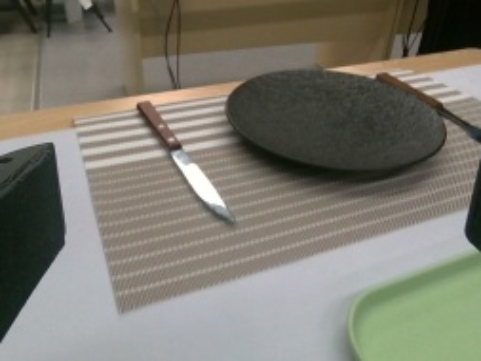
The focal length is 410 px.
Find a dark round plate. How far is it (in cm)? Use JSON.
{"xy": [333, 120], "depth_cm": 42.4}
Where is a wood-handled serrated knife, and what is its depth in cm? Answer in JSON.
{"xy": [204, 190], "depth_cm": 32.7}
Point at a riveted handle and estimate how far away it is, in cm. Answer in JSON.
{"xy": [145, 107], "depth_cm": 43.6}
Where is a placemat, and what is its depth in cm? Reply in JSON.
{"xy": [308, 209], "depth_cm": 31.4}
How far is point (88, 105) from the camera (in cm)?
50.9
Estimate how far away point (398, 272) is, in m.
0.26
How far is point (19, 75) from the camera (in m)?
2.36
